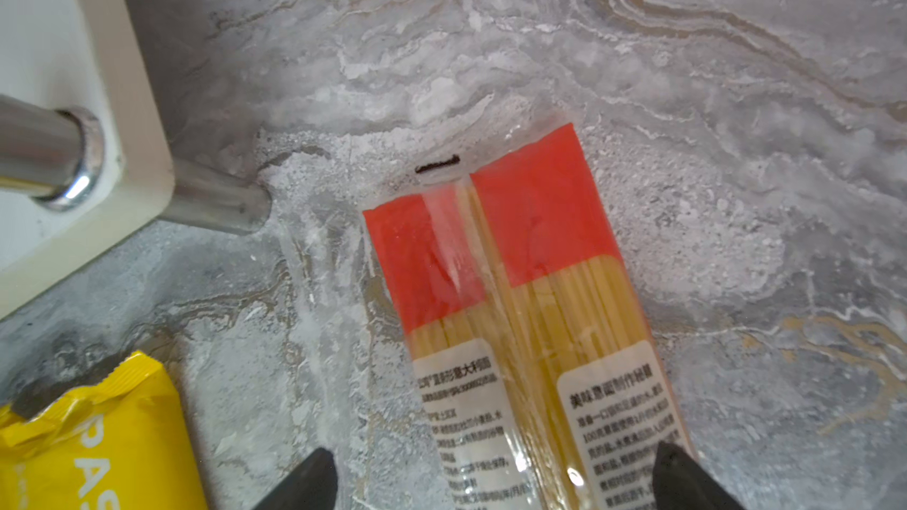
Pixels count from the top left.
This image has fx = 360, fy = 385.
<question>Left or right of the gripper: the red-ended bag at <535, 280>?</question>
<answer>Right.</answer>
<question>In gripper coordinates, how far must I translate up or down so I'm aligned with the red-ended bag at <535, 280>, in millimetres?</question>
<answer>29 millimetres up.</answer>
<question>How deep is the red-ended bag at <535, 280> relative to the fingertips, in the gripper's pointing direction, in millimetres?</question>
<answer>Roughly 43 millimetres.</answer>
